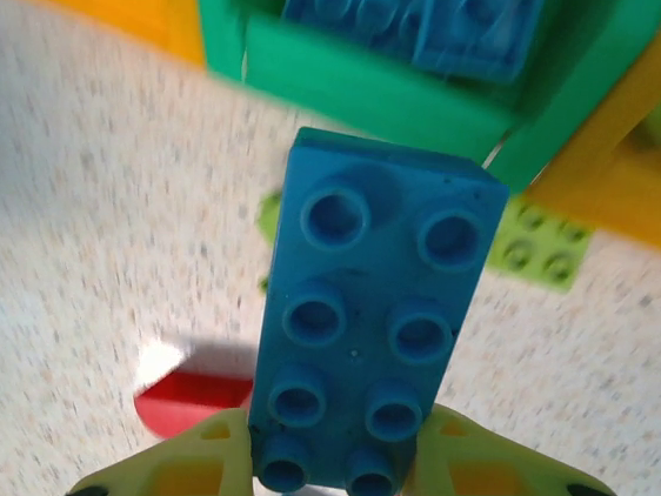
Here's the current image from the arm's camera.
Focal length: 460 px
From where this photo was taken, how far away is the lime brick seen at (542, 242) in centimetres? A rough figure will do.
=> 18 cm.
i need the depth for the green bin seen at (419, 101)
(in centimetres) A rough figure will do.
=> 15 cm.
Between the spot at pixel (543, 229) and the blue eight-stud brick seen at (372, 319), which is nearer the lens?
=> The blue eight-stud brick seen at (372, 319).
